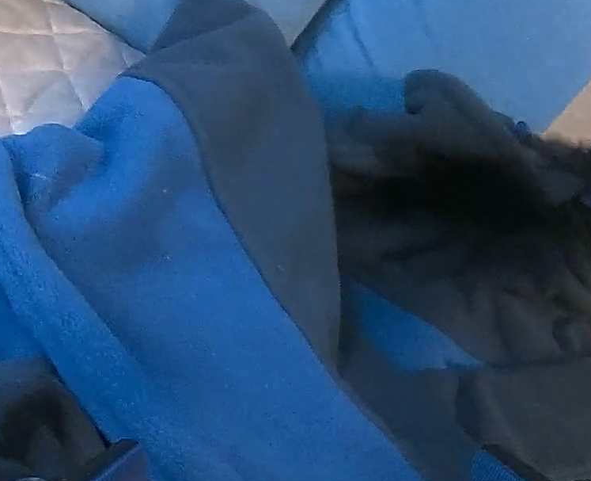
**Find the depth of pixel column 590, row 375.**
approximately 35.1 cm

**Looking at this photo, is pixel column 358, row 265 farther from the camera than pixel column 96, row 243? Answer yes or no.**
yes

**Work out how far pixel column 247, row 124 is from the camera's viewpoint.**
approximately 28.6 cm

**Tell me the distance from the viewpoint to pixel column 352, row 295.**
approximately 31.1 cm

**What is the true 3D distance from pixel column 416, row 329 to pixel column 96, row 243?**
approximately 18.8 cm

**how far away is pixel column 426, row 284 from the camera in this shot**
approximately 33.8 cm

